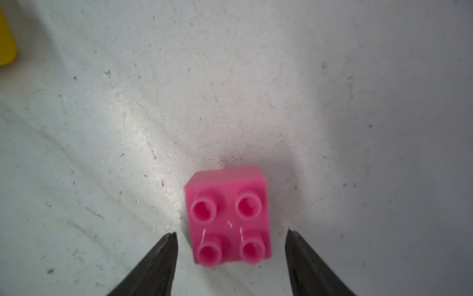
What two moves in the plane at right angles to the fingers would put the TCP in line with the pink brick at (x=228, y=217)?
left 0.1cm, up 2.9cm
